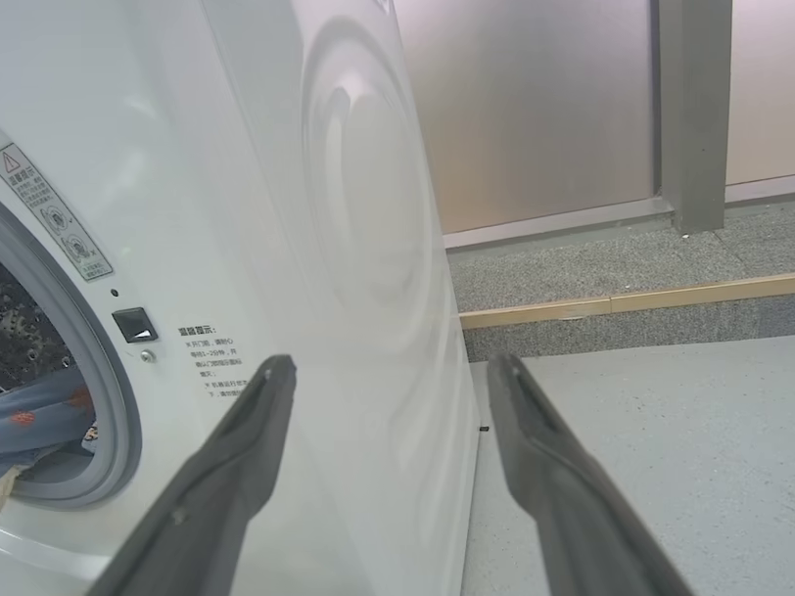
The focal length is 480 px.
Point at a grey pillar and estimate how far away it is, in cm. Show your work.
Position in the image: (679, 38)
Opposite edges: (656, 90), (728, 90)
Span in pixels = 728 − 656 = 72 px
Actual span ≈ 13.1 cm
Depth = focal length × actual span / span in pixels = 480 × 13.1 / 72 = 87.3 cm
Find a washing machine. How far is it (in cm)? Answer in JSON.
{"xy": [101, 173], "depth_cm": 22.7}
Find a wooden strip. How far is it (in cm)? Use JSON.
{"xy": [592, 305], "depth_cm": 90.3}
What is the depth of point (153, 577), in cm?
6.1
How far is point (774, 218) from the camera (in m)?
0.968
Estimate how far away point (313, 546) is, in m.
0.325
